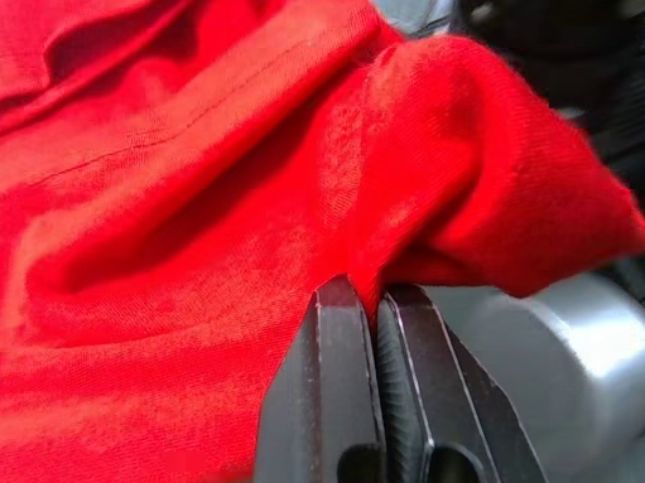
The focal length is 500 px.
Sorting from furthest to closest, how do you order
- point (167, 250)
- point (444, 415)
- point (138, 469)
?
point (167, 250) > point (138, 469) > point (444, 415)

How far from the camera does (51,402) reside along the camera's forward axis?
10.7 centimetres

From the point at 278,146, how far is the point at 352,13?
0.126 ft

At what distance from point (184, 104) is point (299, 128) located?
0.039 m

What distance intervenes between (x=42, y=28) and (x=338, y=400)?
0.546ft

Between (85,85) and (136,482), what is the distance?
129 millimetres

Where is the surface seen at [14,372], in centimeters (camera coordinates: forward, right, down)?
(11.3, -7.3, 3.1)

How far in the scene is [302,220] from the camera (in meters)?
0.115

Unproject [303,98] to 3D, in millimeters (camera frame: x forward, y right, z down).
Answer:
(123, -5, -35)

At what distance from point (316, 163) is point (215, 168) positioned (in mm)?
26

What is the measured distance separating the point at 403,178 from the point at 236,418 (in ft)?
0.173

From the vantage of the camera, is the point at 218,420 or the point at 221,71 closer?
the point at 218,420

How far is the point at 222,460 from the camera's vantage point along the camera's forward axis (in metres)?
0.088

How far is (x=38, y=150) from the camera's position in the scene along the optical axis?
6.11 inches

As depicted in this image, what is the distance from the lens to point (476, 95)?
76 mm

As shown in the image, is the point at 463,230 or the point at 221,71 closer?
the point at 463,230

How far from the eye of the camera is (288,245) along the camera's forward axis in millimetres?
113

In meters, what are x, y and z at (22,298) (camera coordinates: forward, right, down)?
(0.125, -0.078, 0.015)

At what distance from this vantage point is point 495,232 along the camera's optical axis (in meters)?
0.078

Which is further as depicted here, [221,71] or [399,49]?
[221,71]

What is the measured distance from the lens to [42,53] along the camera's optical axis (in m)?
0.163

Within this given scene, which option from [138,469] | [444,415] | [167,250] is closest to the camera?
[444,415]

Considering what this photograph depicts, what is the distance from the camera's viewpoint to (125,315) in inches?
4.54
